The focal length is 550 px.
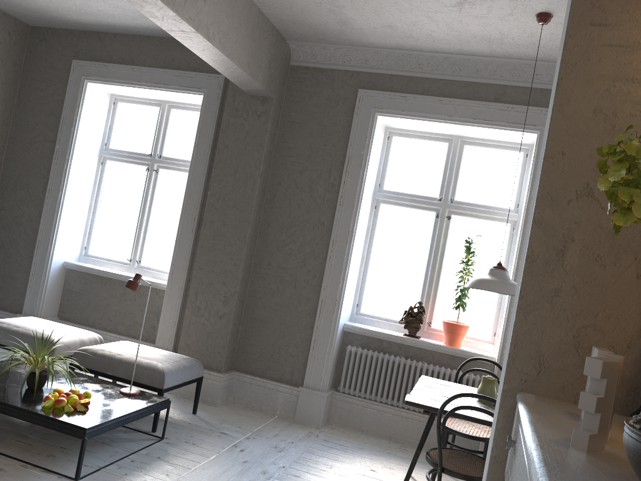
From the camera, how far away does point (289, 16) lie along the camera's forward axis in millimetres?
4433

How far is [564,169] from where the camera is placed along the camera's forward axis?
124 centimetres

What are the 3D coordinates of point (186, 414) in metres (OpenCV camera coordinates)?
(-1.28, 1.41, 4.51)

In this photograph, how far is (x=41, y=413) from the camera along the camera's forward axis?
10.5 ft

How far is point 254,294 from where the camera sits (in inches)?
199

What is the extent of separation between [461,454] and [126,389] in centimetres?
230

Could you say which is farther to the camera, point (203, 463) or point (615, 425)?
point (203, 463)

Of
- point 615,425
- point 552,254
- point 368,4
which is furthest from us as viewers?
point 368,4

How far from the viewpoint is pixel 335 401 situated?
196 inches

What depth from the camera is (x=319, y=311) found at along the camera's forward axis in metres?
4.85

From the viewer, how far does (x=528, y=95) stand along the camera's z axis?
179 inches

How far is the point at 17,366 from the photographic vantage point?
400cm

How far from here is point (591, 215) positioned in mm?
1221

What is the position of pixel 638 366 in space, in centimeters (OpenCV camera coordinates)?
(62, 27, 118)

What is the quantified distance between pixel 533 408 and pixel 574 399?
182 mm

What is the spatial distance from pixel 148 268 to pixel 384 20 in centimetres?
347

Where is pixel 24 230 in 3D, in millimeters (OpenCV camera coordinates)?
(-3325, -101, 5765)

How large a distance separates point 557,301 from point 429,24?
133 inches

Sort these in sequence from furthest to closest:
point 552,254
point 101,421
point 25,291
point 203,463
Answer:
point 25,291, point 203,463, point 101,421, point 552,254

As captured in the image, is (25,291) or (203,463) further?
(25,291)

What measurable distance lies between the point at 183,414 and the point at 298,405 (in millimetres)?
961

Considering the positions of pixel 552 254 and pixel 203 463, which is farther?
pixel 203 463

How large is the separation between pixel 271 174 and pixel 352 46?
1.33 metres
